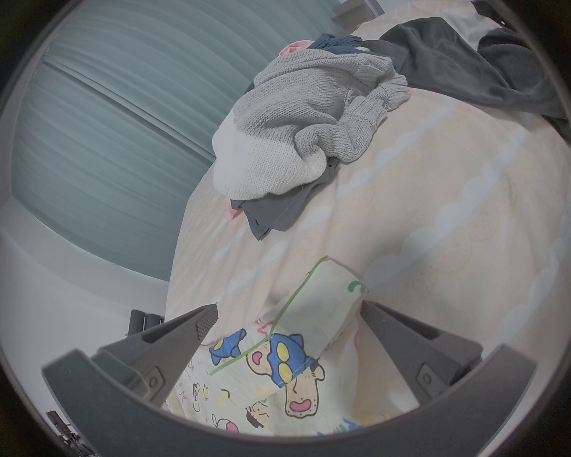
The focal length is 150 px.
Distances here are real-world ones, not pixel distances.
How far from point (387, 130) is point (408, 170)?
0.062 metres

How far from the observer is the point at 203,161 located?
3.382ft

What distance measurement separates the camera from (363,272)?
3.75 inches

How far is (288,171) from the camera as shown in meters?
0.124

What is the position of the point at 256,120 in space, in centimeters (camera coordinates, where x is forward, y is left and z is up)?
(11.4, 2.5, 9.3)

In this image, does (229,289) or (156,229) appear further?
(156,229)

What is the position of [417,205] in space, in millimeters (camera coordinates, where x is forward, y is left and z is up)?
(86, -92, 16)

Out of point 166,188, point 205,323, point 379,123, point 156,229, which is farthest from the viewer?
point 156,229

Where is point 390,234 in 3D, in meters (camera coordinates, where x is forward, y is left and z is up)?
(0.093, -0.072, -0.004)

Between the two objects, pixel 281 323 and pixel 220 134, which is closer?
pixel 281 323

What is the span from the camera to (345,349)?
3.11 inches

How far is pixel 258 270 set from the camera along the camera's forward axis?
16.7 centimetres

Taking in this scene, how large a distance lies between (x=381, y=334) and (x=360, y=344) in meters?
0.017

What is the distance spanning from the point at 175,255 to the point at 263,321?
668 mm

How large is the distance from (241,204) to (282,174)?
0.212 feet

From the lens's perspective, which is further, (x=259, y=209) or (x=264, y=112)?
(x=259, y=209)

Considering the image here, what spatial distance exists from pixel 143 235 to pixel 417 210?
187.5 cm

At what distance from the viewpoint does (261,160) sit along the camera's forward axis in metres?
0.121

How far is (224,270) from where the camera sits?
21.7 centimetres

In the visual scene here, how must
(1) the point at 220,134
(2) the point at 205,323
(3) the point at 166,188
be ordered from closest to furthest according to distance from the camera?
(2) the point at 205,323 < (1) the point at 220,134 < (3) the point at 166,188

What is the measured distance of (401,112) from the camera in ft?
0.386

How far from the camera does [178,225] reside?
1312 mm

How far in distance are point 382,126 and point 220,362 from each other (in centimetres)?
27.5
